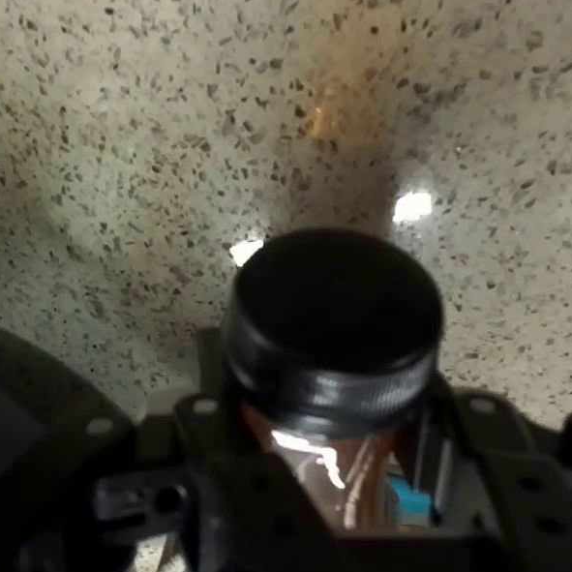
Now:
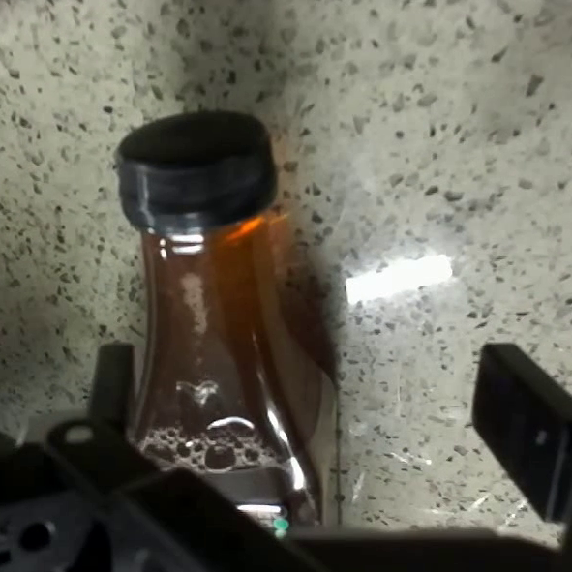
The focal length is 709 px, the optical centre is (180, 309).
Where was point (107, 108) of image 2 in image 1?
[109, 10]
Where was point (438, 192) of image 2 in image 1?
[408, 84]
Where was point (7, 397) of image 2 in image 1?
[14, 296]
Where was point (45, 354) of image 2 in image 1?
[49, 253]
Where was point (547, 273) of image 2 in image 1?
[505, 160]
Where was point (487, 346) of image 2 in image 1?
moved
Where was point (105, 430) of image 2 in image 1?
on the gripper
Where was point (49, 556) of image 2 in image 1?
on the gripper
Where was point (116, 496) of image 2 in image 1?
on the gripper
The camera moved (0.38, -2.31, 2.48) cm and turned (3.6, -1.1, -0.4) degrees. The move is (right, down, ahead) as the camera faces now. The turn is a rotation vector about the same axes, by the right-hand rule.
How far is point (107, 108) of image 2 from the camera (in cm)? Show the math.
Same point in image 1: (109, 10)
Lens distortion: small
With the camera's turn undone = (109, 10) rotated by (-3.6, 1.1, 0.4) degrees = (126, 61)
Disparity in y = 61 - 108 = -47 px
Pixels from centre = 61 - 309 = -248 px
Depth = (focal length × move down - pixels from centre × move ahead) / disparity = (709 × (-2.31) - (-248) × 2.48) / (-47) = (-1637.79 - (-615.04)) / (-47) = -1022.75 / (-47) = 21.8 cm
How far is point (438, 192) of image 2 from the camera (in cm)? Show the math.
Same point in image 1: (408, 84)
Lens distortion: small
With the camera's turn undone = (408, 84) rotated by (-3.6, 1.1, 0.4) degrees = (420, 132)
Disparity in y = 132 - 192 = -60 px
Pixels from centre = 132 - 309 = -177 px
Depth = (focal length × move down - pixels from centre × move ahead) / disparity = (709 × (-2.31) - (-177) × 2.48) / (-60) = (-1637.79 - (-438.96)) / (-60) = -1198.83 / (-60) = 20.0 cm
